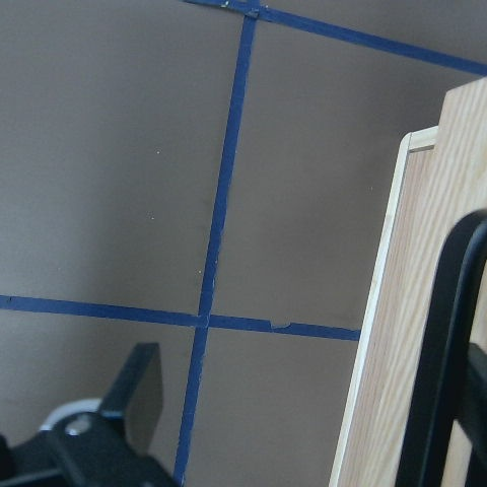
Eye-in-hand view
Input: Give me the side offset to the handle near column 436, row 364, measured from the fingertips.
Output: Right: 1.4 in
